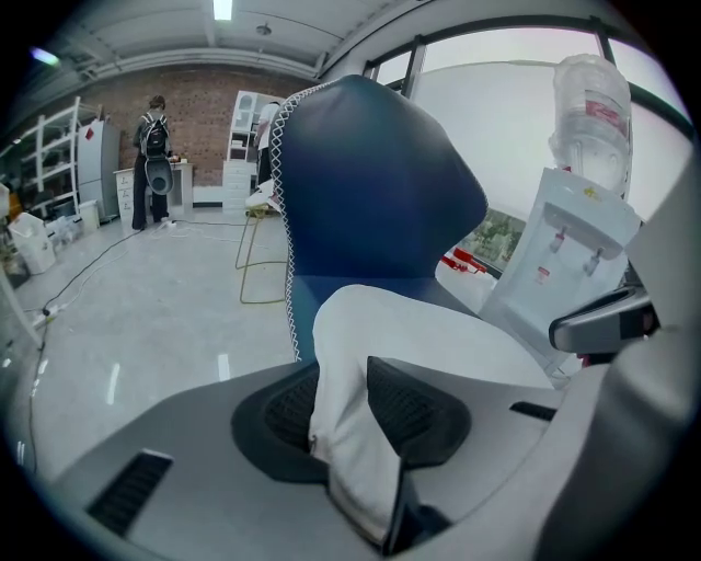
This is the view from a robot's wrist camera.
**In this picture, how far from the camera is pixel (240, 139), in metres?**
1.887 m

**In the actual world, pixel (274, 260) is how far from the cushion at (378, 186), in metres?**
1.151 m

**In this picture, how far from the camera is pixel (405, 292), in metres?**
0.333 m

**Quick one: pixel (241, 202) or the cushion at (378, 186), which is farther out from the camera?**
pixel (241, 202)

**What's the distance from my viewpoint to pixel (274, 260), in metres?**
1.212 m

